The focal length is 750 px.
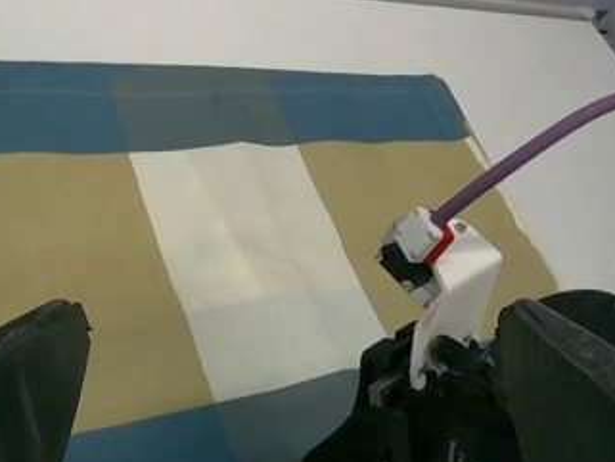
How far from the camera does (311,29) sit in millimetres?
704

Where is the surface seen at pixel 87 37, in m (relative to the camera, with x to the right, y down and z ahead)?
(-0.173, -0.152, 0.588)

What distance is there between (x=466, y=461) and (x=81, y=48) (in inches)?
16.70

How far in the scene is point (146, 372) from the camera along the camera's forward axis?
43.8 centimetres

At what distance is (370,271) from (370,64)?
0.245 metres

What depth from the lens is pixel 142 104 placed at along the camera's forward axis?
22.26 inches

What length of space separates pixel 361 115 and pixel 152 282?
265 millimetres

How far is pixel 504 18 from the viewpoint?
863mm

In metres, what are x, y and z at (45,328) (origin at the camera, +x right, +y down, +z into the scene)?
(-0.044, 0.016, 0.127)

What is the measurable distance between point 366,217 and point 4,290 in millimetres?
268

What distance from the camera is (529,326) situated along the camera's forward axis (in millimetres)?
126

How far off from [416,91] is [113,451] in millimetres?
443

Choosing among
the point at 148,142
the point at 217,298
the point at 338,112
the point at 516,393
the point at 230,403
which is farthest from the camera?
the point at 338,112

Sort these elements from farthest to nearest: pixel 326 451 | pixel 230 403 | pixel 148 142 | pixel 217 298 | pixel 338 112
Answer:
1. pixel 338 112
2. pixel 148 142
3. pixel 217 298
4. pixel 230 403
5. pixel 326 451

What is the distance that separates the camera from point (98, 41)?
590 mm

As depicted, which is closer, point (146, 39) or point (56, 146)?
point (56, 146)

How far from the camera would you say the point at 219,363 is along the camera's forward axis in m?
0.459

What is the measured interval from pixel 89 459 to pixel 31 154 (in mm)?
212

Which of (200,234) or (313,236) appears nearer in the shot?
(200,234)

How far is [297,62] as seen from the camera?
668mm

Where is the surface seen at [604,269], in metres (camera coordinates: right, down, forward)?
(0.262, 0.034, 0.654)

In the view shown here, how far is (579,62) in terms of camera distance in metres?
0.865

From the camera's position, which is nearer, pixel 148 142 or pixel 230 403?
pixel 230 403
